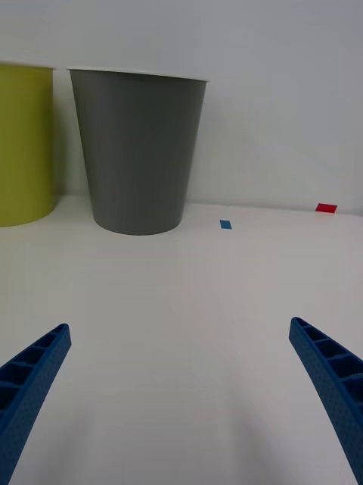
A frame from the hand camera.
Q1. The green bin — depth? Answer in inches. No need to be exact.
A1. 17

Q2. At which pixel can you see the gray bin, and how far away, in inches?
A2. 139,152, 16 inches

